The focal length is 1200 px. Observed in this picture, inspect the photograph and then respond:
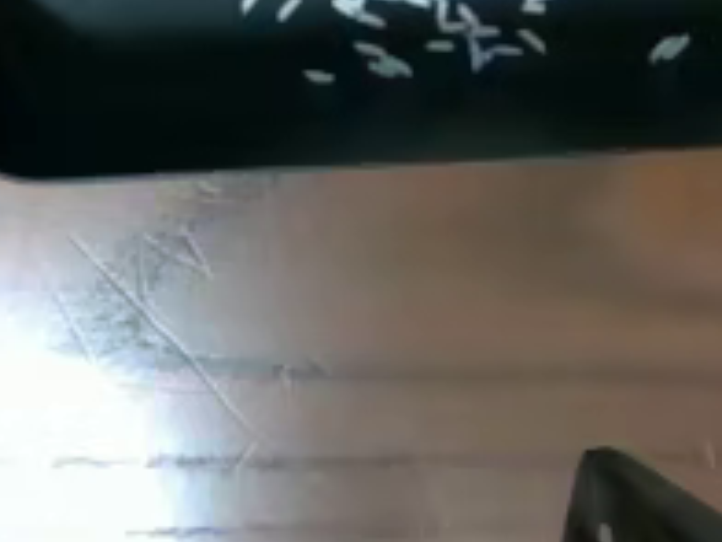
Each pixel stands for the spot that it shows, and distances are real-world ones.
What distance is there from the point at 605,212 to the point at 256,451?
9.5 cm

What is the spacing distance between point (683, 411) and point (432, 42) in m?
0.10

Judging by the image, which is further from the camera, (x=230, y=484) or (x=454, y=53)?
(x=230, y=484)

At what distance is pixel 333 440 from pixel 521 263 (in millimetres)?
59

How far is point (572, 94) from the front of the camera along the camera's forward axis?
0.27 meters

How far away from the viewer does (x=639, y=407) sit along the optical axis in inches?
11.54

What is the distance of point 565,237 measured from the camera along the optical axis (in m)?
0.28

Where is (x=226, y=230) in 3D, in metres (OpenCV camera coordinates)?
(-0.030, -0.009, 0.270)

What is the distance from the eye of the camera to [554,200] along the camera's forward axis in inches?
10.88

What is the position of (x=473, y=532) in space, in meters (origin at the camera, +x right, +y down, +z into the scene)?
(0.024, 0.060, 0.300)

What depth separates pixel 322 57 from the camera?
0.846ft

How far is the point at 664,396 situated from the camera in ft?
0.96

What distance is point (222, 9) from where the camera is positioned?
0.827 ft

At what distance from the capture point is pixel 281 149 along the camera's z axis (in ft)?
0.82

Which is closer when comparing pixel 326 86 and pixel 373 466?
pixel 326 86

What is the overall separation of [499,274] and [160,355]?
3.07 inches

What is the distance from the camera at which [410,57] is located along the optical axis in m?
0.26

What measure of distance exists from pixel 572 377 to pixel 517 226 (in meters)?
0.04

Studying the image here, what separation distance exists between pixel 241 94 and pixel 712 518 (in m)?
0.18

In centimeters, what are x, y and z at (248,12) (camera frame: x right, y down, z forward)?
(-2.4, -5.5, 25.3)
